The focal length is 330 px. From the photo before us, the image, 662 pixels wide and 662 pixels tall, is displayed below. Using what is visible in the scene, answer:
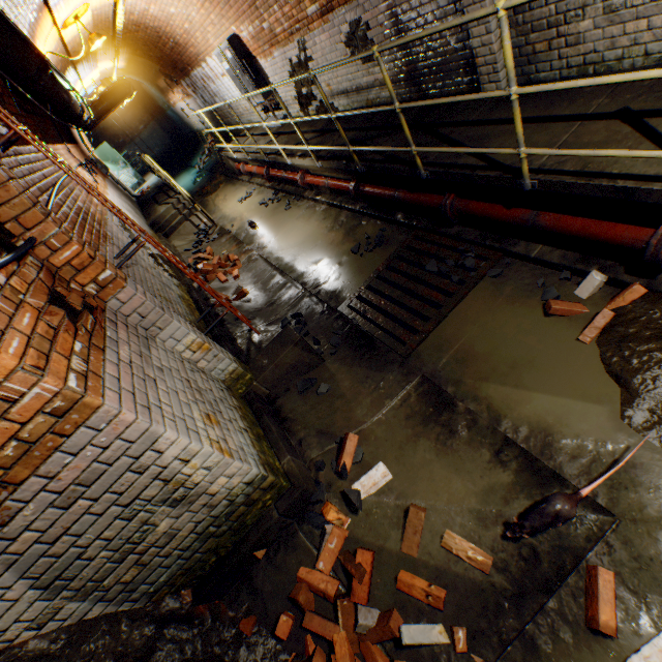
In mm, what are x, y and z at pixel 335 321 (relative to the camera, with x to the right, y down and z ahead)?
(62, -130, 4379)

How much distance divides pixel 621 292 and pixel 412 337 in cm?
183

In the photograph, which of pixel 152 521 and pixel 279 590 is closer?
pixel 152 521

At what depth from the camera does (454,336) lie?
346cm

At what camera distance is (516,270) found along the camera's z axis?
3.53m

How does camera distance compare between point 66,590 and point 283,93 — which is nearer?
point 66,590

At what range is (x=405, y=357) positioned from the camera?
360 cm

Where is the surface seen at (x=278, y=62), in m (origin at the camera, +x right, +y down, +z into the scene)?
(-1.08, -5.54, 6.83)

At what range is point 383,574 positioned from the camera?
2410mm

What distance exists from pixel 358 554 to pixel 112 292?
271cm

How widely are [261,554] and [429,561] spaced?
50.5 inches

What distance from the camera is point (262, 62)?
23.9ft

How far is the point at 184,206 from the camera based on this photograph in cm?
997

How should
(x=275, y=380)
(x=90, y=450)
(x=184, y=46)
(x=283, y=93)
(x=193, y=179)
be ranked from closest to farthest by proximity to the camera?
(x=90, y=450)
(x=275, y=380)
(x=283, y=93)
(x=184, y=46)
(x=193, y=179)

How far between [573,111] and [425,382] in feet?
9.16

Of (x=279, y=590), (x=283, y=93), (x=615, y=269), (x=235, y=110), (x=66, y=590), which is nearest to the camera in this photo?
(x=66, y=590)

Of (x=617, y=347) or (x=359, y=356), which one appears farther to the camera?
(x=359, y=356)

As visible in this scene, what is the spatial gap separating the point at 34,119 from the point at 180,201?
4749mm

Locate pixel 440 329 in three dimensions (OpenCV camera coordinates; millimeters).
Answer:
(1189, -17, 3607)

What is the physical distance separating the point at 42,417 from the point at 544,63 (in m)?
5.00

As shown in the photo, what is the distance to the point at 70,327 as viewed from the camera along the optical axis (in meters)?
1.81

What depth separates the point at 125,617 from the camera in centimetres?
225

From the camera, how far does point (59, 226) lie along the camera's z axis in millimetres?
2309
